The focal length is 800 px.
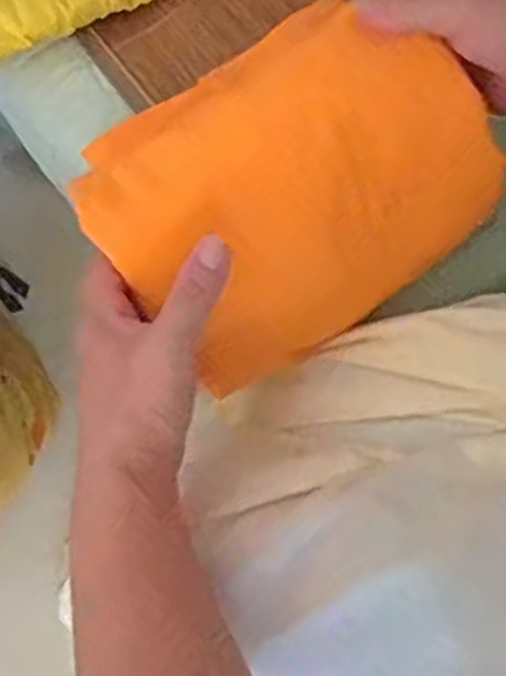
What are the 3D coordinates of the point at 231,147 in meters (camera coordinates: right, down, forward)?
(-0.011, -0.097, 0.400)

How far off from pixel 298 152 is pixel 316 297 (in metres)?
0.078

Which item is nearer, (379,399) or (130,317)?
(130,317)

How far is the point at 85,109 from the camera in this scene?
516 millimetres

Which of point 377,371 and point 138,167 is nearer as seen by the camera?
point 138,167

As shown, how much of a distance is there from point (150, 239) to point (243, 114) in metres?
0.078

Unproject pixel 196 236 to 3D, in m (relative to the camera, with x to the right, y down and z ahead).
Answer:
(-0.028, -0.052, 0.408)

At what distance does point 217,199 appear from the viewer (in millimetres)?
406

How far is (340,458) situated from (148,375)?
113mm

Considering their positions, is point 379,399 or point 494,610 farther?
point 379,399

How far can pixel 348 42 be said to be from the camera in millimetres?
380

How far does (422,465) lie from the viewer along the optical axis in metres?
0.406

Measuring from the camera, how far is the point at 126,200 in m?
0.398

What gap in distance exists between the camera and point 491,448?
40.8cm

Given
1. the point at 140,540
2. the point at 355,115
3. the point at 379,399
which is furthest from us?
the point at 379,399

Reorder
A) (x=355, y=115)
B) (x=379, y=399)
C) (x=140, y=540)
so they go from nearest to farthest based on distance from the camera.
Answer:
(x=140, y=540) → (x=355, y=115) → (x=379, y=399)

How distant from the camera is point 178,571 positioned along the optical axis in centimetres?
34.1

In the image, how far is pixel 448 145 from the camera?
0.398 meters

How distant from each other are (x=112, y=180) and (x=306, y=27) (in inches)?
4.86

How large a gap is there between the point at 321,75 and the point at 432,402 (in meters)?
0.180

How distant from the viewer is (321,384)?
46.1 centimetres

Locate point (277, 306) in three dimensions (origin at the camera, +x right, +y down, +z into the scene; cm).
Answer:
(1.4, -1.7, 42.5)

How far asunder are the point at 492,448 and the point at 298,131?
0.615 ft
